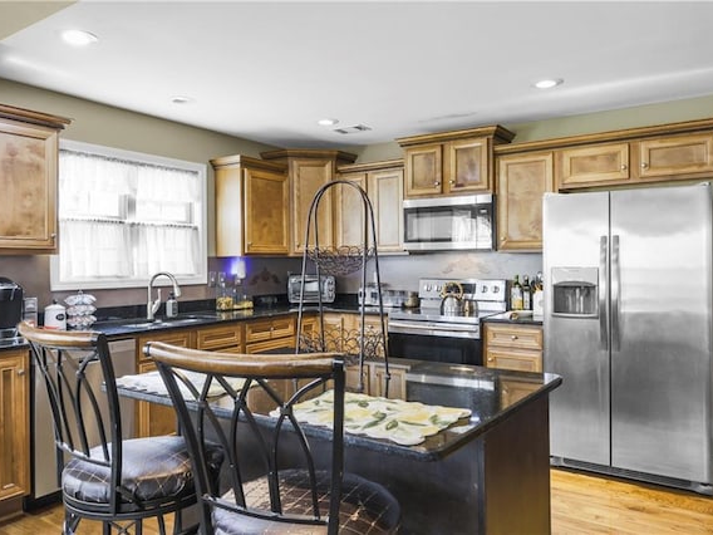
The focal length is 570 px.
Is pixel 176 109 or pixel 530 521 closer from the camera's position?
pixel 530 521

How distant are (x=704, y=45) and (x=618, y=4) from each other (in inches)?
33.3

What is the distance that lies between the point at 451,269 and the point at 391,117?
1446 millimetres

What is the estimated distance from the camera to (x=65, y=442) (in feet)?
5.83

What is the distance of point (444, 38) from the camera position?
113 inches

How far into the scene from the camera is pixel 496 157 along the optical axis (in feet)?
14.4

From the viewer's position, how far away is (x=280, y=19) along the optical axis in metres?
2.64

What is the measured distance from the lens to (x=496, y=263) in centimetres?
479

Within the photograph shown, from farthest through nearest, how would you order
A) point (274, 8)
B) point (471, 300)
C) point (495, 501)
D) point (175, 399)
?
point (471, 300) → point (274, 8) → point (495, 501) → point (175, 399)

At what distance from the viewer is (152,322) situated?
3.99m

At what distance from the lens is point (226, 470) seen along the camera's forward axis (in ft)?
7.22

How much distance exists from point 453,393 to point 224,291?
11.4ft

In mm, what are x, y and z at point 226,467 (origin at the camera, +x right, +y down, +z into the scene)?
(-504, 777, 2192)

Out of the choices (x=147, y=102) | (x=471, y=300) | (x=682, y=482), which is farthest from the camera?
(x=471, y=300)

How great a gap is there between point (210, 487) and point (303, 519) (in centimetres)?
27

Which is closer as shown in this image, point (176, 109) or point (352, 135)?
point (176, 109)

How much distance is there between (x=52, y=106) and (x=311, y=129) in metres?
1.98

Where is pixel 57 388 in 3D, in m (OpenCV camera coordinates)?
(-0.93, 0.38, 1.75)

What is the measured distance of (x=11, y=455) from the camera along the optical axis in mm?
2887

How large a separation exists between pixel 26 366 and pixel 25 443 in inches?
15.9

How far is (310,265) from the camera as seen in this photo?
571 centimetres

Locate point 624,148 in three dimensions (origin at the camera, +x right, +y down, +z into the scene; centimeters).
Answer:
(181, -80, 386)

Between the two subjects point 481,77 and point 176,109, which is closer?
point 481,77
